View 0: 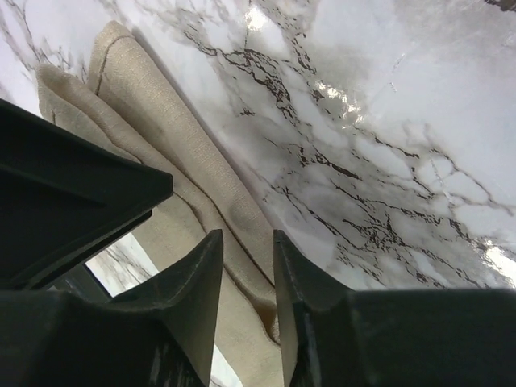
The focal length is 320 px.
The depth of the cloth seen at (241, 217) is 161 millimetres.
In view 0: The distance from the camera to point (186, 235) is 180 millimetres.
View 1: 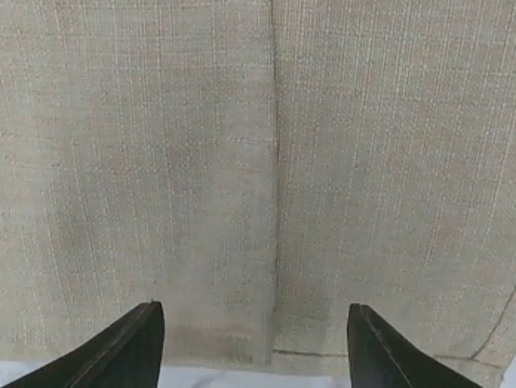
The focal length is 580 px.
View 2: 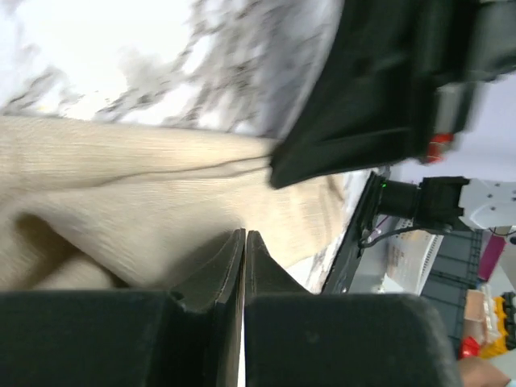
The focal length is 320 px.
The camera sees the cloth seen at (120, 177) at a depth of 101 millimetres.
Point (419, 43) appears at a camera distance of 129 millimetres.
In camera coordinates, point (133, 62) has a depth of 107 millimetres.
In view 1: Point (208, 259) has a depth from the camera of 177 millimetres.
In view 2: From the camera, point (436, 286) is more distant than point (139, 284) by 2342 millimetres.
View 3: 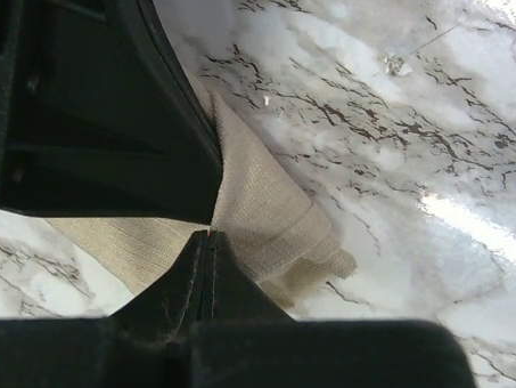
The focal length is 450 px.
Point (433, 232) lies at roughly 164 millimetres from the camera.
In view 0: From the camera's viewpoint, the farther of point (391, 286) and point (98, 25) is point (98, 25).
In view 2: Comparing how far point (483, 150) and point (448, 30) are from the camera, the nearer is point (448, 30).
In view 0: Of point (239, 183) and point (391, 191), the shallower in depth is point (391, 191).
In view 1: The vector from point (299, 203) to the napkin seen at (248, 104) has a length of 32 millimetres.
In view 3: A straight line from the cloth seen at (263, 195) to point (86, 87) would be 65 millimetres long.
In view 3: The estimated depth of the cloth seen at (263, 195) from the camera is 149 millimetres.
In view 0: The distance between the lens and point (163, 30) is 154 millimetres.
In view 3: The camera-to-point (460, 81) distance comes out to 141 millimetres.
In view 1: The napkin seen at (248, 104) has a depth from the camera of 158 millimetres.
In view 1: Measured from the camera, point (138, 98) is 161 millimetres away.
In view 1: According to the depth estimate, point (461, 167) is 158 millimetres from the camera.
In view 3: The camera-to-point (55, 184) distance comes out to 130 millimetres.
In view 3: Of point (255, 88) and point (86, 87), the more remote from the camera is point (255, 88).
